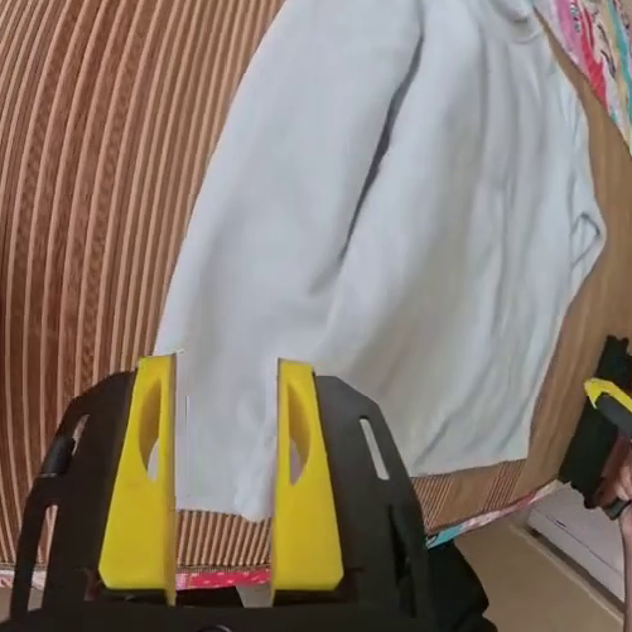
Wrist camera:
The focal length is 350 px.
- Report the depth value at the point at (360, 255). Use a full sentence.
- The point at (360, 255) has a depth from the camera of 0.236m.
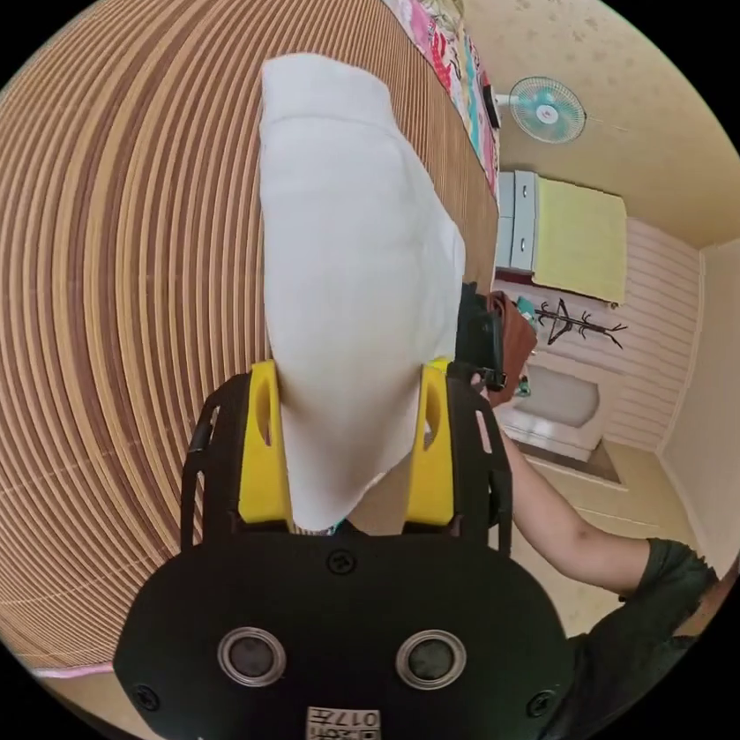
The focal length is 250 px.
- Report the depth value at the point at (464, 451). Use a full sentence.
- The point at (464, 451) has a depth from the camera of 0.081m.
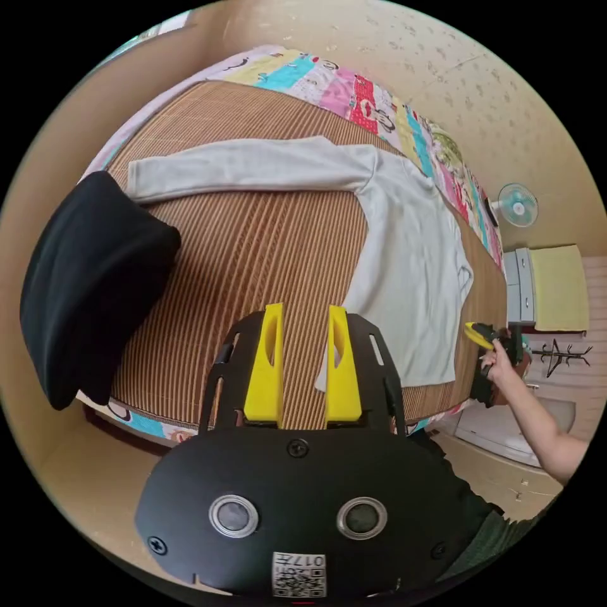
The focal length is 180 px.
- Report the depth value at the point at (460, 265). Use a full sentence.
- The point at (460, 265) has a depth from the camera of 0.394m.
